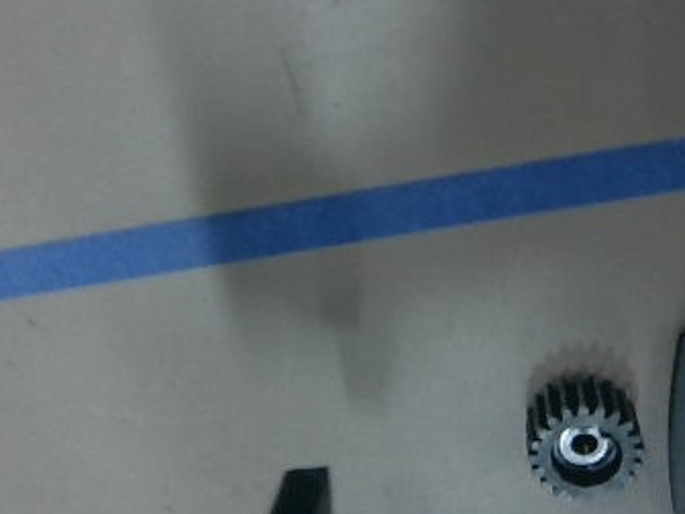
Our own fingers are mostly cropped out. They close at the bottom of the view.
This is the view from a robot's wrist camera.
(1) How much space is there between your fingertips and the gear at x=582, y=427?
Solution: ~2.3 cm
